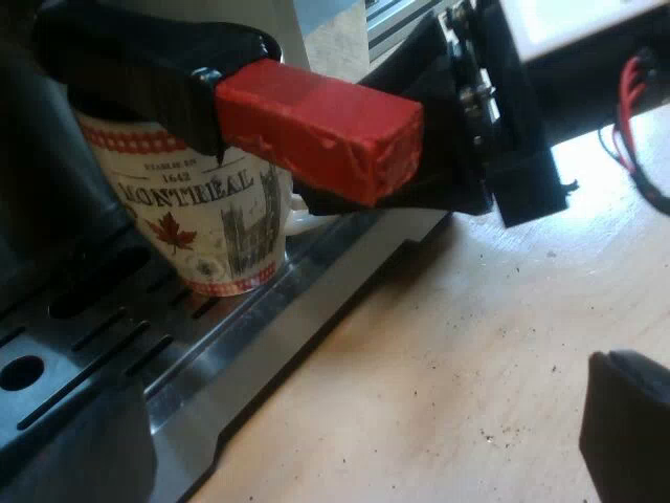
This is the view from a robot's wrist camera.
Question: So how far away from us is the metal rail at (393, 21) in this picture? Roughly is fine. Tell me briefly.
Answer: 58 cm.

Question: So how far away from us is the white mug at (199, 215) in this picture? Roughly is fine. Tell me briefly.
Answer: 25 cm.

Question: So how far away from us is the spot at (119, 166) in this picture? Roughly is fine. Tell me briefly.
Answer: 23 cm.

